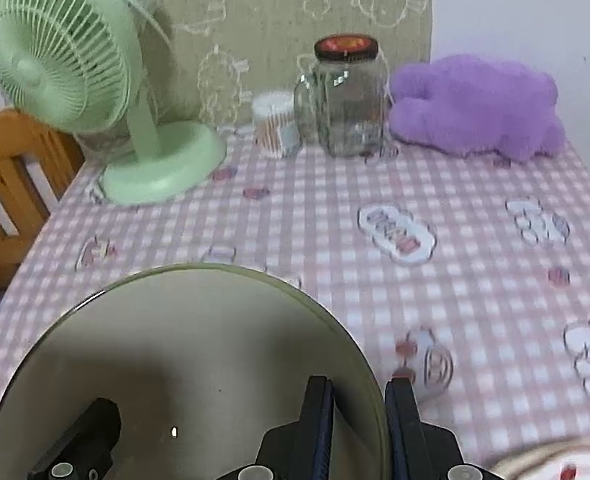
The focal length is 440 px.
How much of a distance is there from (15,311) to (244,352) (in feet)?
1.32

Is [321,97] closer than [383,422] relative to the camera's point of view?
No

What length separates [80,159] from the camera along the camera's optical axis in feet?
2.24

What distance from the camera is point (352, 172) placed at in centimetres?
51.5

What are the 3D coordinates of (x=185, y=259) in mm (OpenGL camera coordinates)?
(-112, -18, -443)

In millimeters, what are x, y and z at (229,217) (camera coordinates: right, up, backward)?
(-71, 25, -481)

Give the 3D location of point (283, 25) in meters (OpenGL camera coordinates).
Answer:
(-0.022, 0.280, -0.533)

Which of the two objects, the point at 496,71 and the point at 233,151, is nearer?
the point at 496,71

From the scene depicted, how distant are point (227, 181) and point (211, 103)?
163 mm

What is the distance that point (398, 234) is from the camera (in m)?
0.43

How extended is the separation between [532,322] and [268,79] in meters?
0.46

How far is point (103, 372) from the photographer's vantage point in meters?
0.15

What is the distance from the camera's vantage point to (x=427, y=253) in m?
0.41

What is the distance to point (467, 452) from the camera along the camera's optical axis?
10.50 inches

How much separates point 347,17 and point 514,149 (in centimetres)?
26.8

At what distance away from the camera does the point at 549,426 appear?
26.7 centimetres

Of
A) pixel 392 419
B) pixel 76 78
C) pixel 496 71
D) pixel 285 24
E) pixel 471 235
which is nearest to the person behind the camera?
pixel 392 419

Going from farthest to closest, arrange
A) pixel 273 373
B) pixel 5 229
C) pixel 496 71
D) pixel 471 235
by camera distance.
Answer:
pixel 5 229 → pixel 496 71 → pixel 471 235 → pixel 273 373

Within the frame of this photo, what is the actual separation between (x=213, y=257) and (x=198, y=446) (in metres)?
0.29

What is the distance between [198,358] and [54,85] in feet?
1.17

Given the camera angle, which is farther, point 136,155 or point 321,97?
point 136,155

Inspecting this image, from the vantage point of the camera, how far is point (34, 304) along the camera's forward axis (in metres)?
0.43

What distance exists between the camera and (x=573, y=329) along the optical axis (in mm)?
323
